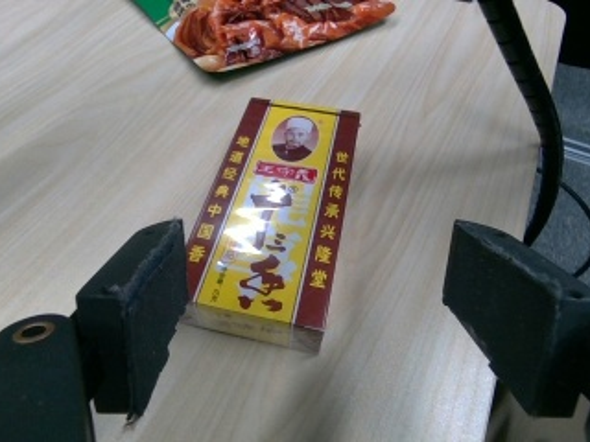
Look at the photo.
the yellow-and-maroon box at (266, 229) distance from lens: 16.2 cm.
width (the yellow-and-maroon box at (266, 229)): 5.7 cm.
